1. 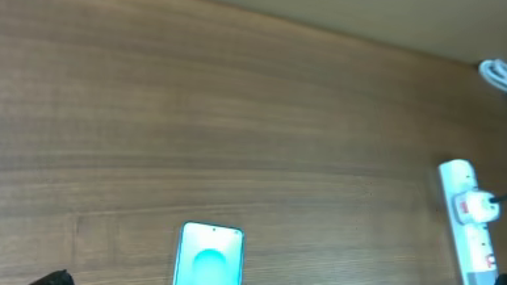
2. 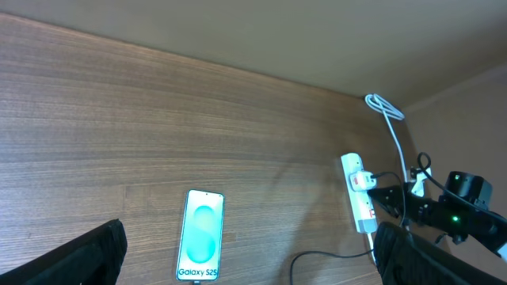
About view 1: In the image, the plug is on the right.
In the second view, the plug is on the right.
